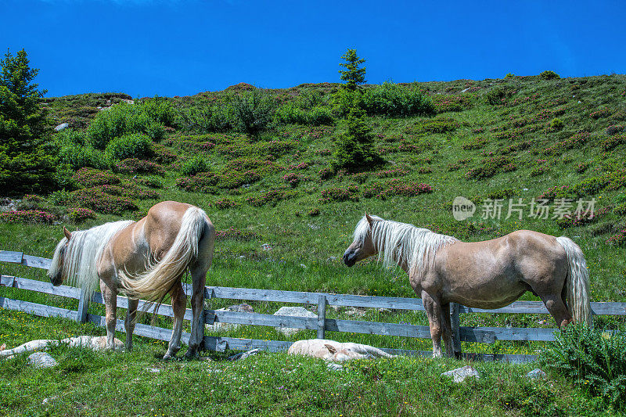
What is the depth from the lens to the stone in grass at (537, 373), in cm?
460.2
